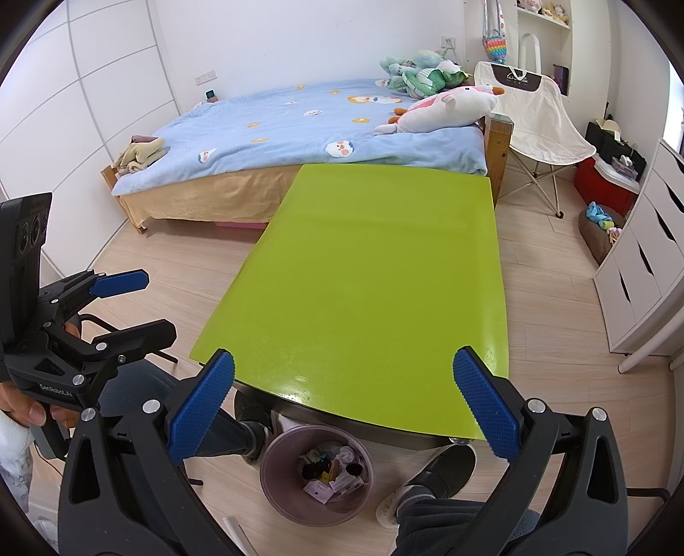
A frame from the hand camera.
(1) Could you work out the distance between the table @ <367, 273> and the spot at pixel <305, 247>? Give it in inches.
Solution: Best guess: 5.2 inches.
(2) Who's closer to the camera, the table @ <367, 273> or the spot at pixel <397, 455>?
Solution: The table @ <367, 273> is nearer.
(3) For the spot at pixel <370, 175> and the spot at pixel <320, 354>, which is farther from the camera?
Solution: The spot at pixel <370, 175>.
(4) Guess how far the spot at pixel <276, 375> is from the lens. Give it in inches.
Solution: The camera is 12.8 inches from the spot at pixel <276, 375>.
(5) Is the camera more than 27 inches away from the spot at pixel <455, 246>?
Solution: nope
